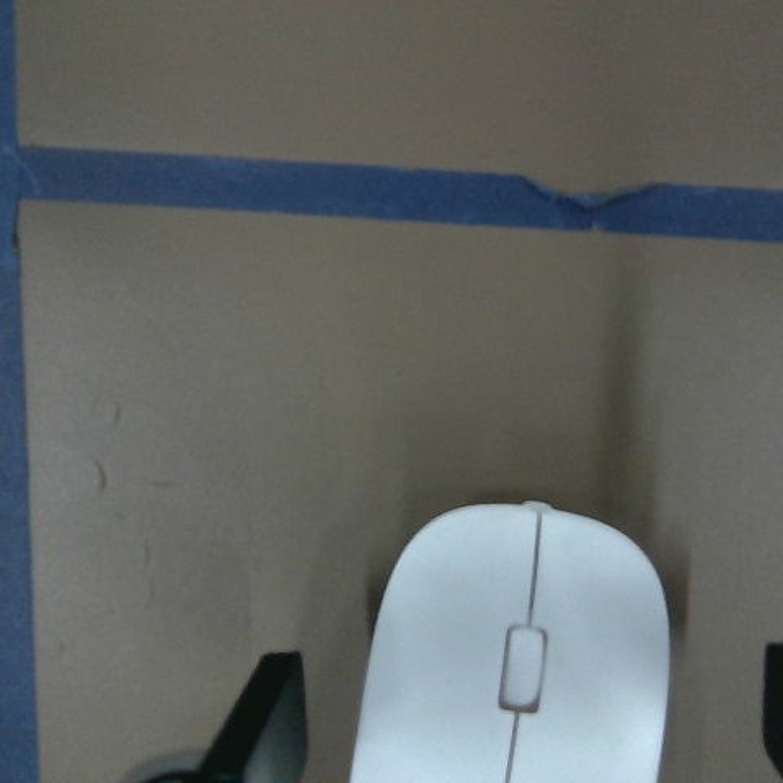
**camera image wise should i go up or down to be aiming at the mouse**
up

